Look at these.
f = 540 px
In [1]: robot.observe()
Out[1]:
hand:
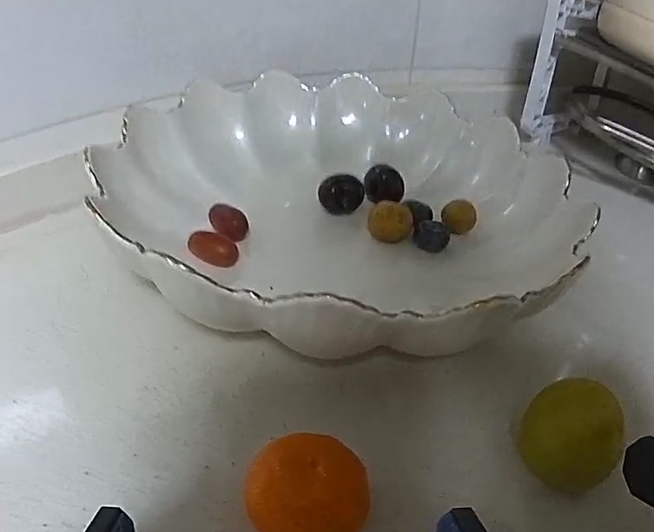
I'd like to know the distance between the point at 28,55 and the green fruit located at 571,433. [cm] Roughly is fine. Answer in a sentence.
A straight line from the point at 28,55 to the green fruit located at 571,433 would be 38 cm long.
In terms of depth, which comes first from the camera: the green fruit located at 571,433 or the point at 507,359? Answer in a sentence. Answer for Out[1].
Comparing the green fruit located at 571,433 and the point at 507,359, the smaller distance from the camera belongs to the green fruit located at 571,433.
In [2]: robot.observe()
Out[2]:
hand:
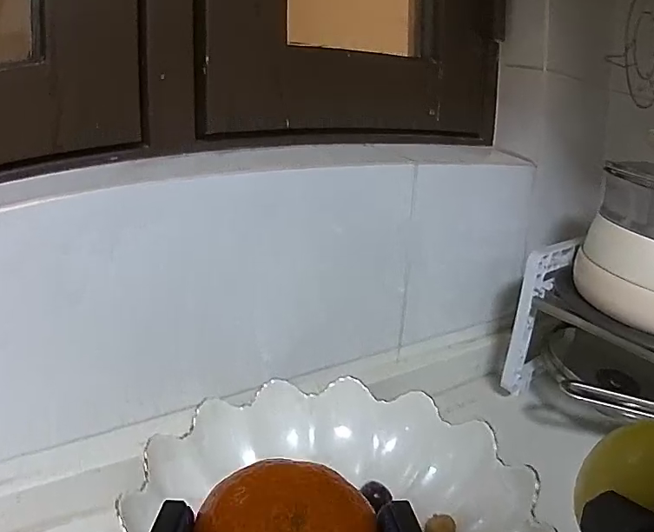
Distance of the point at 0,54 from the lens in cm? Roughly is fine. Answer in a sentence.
Measured from the camera, the point at 0,54 is 33 cm away.
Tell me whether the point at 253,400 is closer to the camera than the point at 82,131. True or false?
False.
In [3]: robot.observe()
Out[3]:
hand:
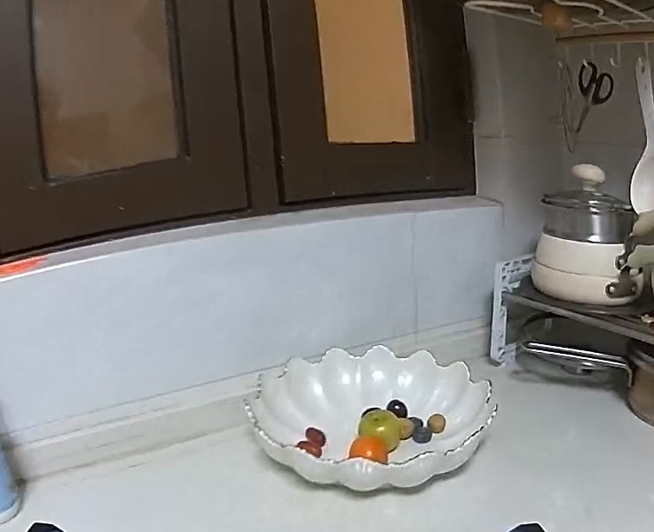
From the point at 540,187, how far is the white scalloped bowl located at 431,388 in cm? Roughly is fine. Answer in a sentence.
The straight-line distance between the point at 540,187 and the white scalloped bowl located at 431,388 is 44 cm.
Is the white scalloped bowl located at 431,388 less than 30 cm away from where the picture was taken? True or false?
False.
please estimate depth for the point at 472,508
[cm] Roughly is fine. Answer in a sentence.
The distance from the camera to the point at 472,508 is 48 cm.
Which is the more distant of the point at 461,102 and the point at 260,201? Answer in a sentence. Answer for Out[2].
Seen from the camera, of the point at 461,102 and the point at 260,201 the further one is the point at 461,102.
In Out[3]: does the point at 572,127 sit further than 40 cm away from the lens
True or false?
True.
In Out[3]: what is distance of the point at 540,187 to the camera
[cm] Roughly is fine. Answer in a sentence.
The point at 540,187 appears at a camera distance of 89 cm.
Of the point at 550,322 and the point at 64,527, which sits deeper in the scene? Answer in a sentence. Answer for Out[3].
Of the two, the point at 550,322 and the point at 64,527, the farther is the point at 550,322.
